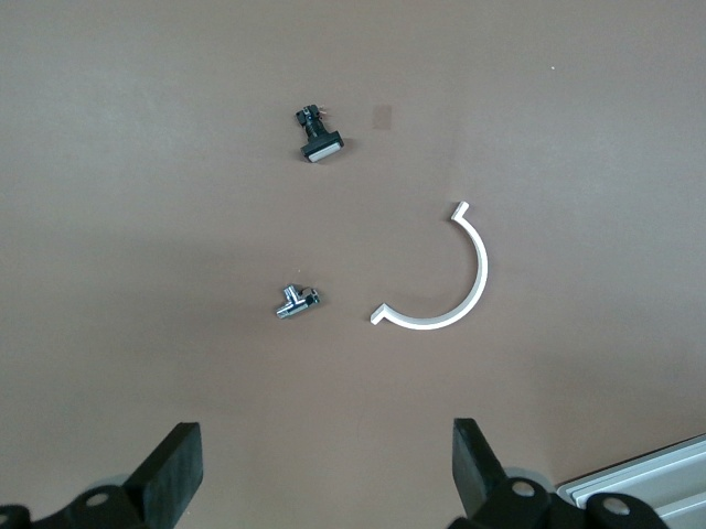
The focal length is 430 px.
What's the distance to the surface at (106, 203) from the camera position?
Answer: Approx. 56.8 centimeters
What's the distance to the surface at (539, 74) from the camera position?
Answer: Approx. 51.8 centimeters
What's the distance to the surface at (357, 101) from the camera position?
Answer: Approx. 53.2 centimeters
